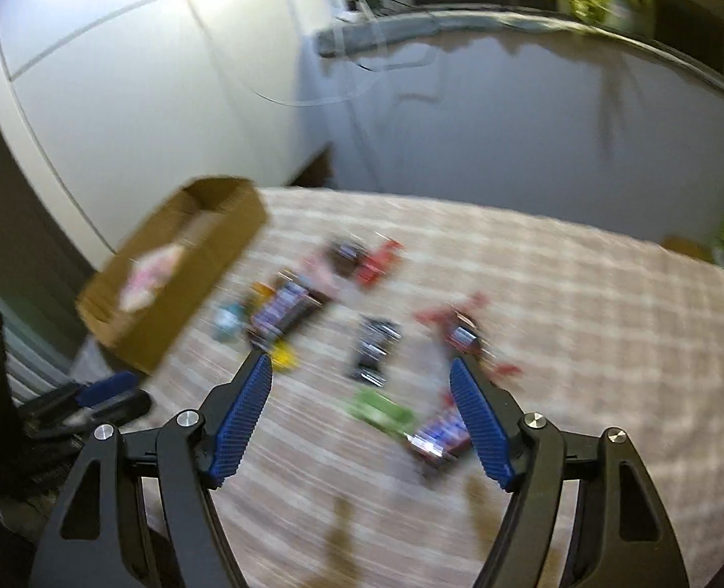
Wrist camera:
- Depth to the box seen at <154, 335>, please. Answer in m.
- 0.258 m.
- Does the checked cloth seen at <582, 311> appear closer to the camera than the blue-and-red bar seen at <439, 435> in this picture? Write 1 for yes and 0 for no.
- 0
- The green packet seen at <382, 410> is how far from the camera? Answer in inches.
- 8.4 in.
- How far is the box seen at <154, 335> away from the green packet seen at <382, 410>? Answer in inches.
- 9.0 in.
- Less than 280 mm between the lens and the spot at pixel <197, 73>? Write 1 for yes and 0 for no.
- 0
